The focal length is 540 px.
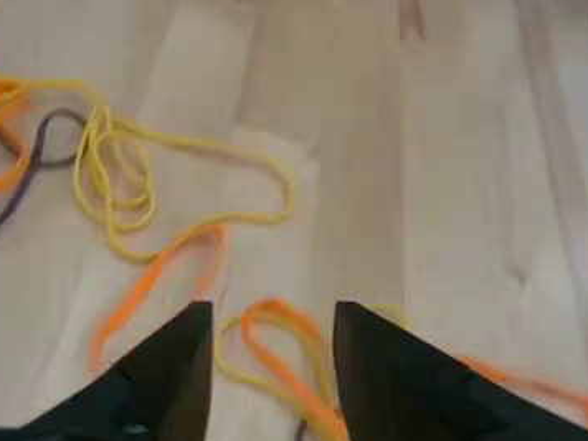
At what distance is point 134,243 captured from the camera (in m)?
0.220

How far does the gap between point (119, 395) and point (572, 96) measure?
0.402 m

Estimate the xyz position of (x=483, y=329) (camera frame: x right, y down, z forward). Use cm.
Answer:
(8.5, 5.0, 25.7)

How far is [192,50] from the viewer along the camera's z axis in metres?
0.295

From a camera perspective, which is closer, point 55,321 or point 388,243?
point 55,321

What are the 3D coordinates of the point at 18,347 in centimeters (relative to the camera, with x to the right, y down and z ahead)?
(-10.0, 4.6, 18.1)

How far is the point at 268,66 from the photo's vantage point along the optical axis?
30.8 centimetres

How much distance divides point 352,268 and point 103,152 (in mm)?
127

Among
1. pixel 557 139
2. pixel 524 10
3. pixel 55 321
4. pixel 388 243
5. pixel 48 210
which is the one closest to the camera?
pixel 55 321

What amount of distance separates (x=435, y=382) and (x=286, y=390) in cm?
14.3

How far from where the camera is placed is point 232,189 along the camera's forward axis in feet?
0.829

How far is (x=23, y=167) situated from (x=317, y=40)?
7.67 inches

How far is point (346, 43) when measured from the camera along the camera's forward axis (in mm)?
343

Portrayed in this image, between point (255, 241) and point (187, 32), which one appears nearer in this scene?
point (255, 241)

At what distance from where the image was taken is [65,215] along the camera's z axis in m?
0.215

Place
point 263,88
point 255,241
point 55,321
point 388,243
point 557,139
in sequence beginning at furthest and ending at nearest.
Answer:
point 557,139, point 263,88, point 388,243, point 255,241, point 55,321

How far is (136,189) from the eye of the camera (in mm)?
235

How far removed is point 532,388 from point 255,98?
19.3 cm

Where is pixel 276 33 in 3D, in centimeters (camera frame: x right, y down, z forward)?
(-1.2, -11.2, 32.6)

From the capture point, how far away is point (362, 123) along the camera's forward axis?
0.307 meters

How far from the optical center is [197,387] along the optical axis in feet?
0.290

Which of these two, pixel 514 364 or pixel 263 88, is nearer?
pixel 514 364

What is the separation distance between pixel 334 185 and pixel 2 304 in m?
0.163
